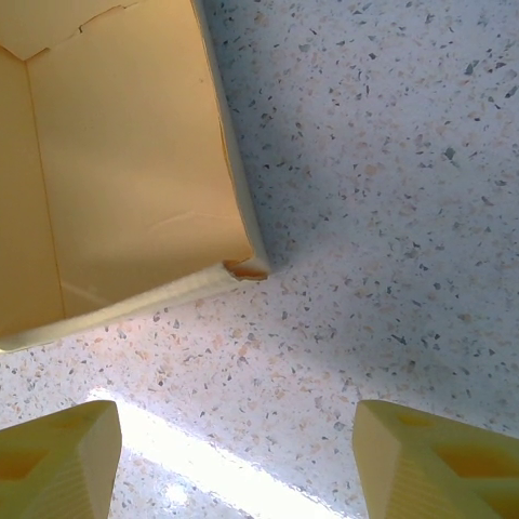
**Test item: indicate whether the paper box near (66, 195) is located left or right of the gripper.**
left

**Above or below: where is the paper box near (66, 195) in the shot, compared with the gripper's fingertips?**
Above

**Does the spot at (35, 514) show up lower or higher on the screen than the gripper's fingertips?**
Lower

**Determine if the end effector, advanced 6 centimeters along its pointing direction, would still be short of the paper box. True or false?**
True

